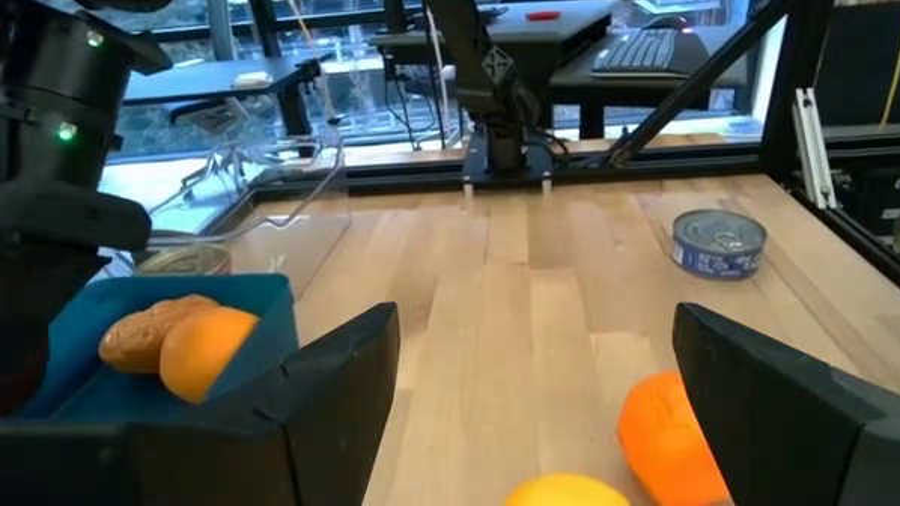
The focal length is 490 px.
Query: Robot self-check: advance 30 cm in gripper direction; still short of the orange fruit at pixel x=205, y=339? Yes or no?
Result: No.
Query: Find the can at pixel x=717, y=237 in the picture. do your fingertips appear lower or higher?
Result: Lower.
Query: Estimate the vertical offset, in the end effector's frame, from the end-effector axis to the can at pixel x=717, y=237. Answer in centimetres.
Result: 10.6 cm down.
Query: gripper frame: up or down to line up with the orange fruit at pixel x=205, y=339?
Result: Down.
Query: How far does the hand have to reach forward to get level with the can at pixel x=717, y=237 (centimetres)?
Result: 35.5 cm.
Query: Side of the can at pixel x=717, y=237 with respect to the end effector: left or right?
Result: Right.
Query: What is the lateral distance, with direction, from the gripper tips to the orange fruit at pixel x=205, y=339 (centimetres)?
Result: 21.5 cm to the left.
